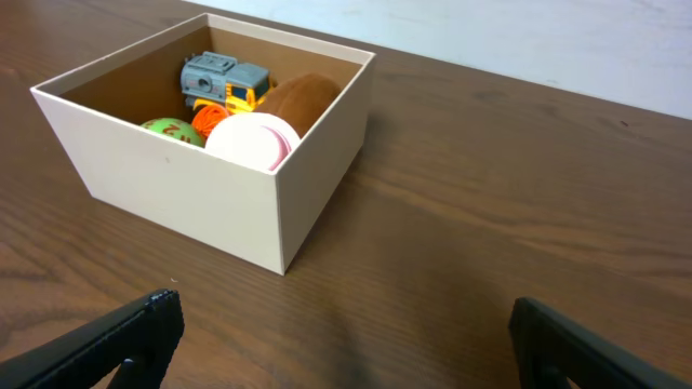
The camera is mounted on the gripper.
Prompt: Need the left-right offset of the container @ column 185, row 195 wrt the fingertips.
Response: My estimate is 108 millimetres to the left.

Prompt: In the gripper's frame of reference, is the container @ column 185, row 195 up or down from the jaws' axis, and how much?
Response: It's 29 millimetres down.

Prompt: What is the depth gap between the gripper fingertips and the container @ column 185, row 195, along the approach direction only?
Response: Roughly 144 millimetres ahead of the tips.

